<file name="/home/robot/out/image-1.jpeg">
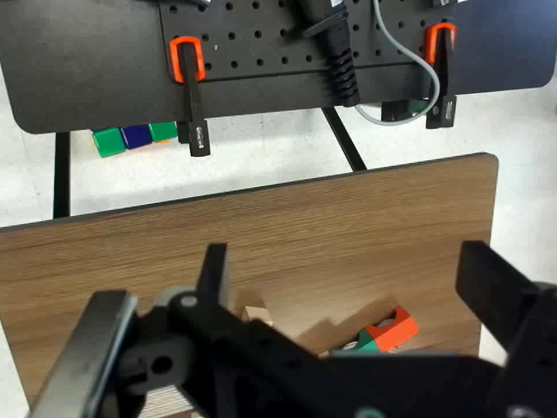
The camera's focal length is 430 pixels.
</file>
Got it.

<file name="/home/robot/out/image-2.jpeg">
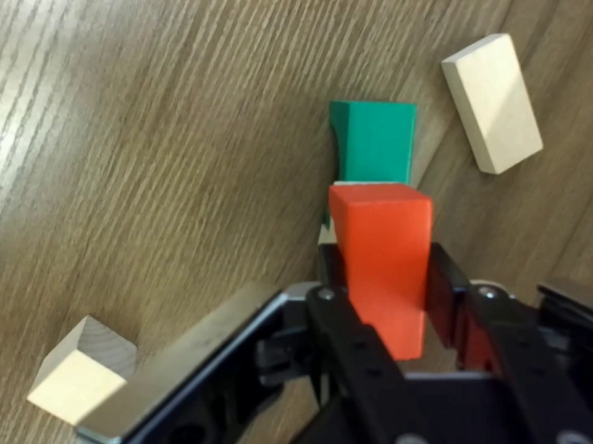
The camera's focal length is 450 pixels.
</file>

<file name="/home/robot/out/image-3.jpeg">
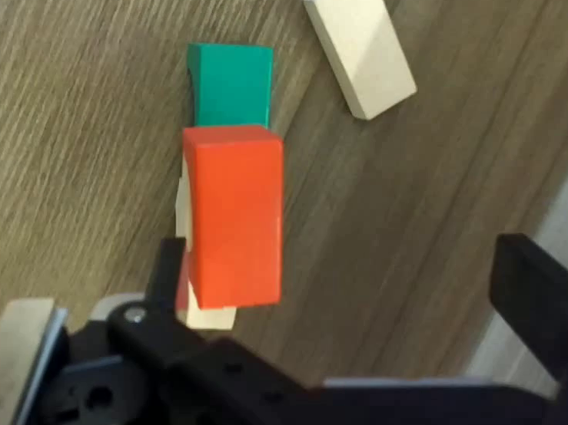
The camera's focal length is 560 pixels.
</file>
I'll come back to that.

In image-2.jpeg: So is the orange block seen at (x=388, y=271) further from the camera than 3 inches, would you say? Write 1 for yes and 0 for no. 1
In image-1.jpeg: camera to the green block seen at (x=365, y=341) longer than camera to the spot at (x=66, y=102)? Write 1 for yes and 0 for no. 1
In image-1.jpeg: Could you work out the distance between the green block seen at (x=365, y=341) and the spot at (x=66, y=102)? About 18.3 inches, straight-line.
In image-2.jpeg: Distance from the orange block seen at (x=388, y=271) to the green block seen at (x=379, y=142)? It's about 2.3 inches.
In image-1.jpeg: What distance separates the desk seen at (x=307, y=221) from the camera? Roughly 20.4 inches from the viewpoint.
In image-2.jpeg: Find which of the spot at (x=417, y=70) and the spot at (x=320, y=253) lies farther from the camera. The spot at (x=417, y=70) is the more distant one.
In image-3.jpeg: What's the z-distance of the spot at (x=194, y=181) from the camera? Maybe 7.4 inches.
